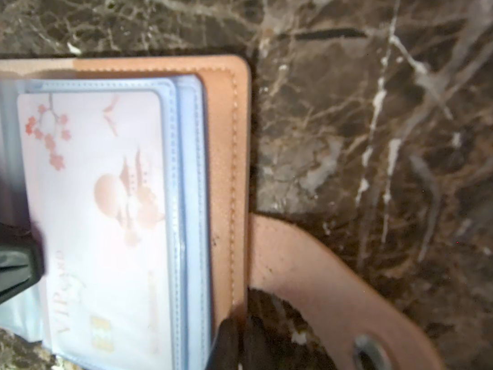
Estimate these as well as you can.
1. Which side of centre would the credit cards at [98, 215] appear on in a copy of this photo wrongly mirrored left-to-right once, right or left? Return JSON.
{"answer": "right"}
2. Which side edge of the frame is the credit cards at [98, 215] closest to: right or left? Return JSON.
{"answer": "left"}
